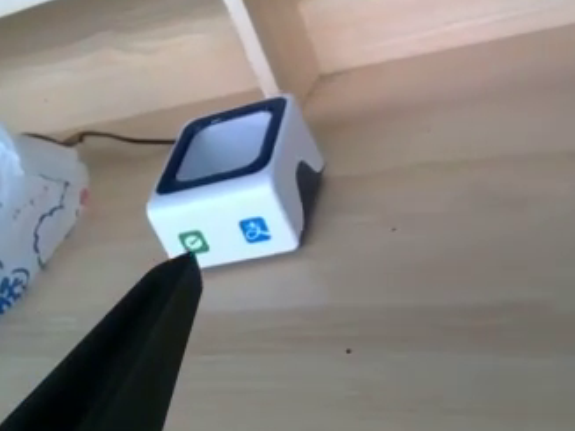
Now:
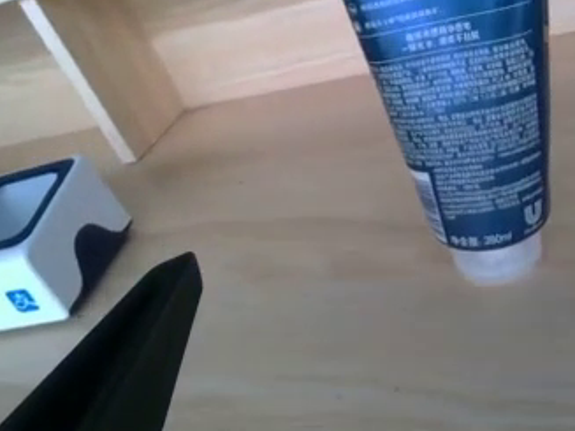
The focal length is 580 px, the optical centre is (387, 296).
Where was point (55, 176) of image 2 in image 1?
[269, 114]
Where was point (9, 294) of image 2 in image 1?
[242, 223]
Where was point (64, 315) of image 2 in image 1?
[294, 245]
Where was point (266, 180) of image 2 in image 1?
[457, 126]
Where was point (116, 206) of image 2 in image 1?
[315, 148]
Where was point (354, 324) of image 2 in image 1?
out of view
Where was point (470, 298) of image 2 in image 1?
out of view
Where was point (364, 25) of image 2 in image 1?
out of view
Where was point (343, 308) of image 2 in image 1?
out of view
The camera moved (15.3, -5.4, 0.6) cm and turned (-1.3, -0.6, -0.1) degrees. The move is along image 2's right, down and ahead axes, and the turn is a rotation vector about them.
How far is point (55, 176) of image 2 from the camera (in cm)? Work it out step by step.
In image 1: (269, 114)
Lens distortion: small
Without the rotation = (269, 114) rotated by (1.3, 0.6, 0.1) degrees = (275, 100)
Parallax in x = 275 − 55 = 220 px
Pixels from centre = 275 − 387 = -112 px
Depth = (focal length × move right − pixels from centre × move ahead) ÷ parallax = (580 × 15.3 − (-112) × 0.6) ÷ 220 = (8874 − (-67.2)) ÷ 220 = 8941.2 ÷ 220 = 40.6 cm
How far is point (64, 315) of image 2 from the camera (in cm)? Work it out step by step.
In image 1: (294, 245)
Lens distortion: small
Without the rotation = (294, 245) rotated by (1.3, 0.6, 0.1) degrees = (300, 232)
Parallax in x = 300 − 64 = 236 px
Pixels from centre = 300 − 387 = -87 px
Depth = (focal length × move right − pixels from centre × move ahead) ÷ parallax = (580 × 15.3 − (-87) × 0.6) ÷ 236 = (8874 − (-52.2)) ÷ 236 = 8926.2 ÷ 236 = 37.8 cm
